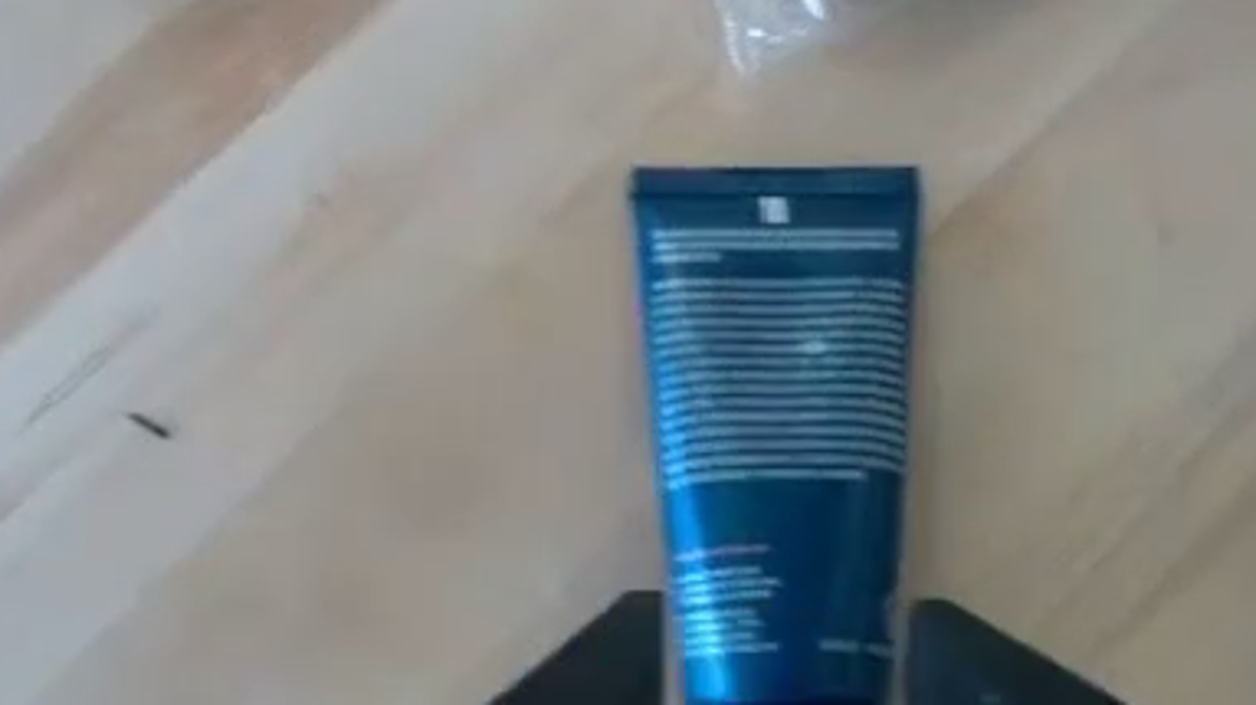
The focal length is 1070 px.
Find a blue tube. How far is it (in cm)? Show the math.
Position in the image: (775, 486)
Edges: (664, 508), (900, 508)
Apparent size = 900 - 664 = 236 px
True size ~ 3.2 cm
Depth = focal length * true size / apparent size = 1070 * 3.2 / 236 = 14.5 cm
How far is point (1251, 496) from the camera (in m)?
0.169
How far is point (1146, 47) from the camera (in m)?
0.173
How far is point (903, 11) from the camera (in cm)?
17.2
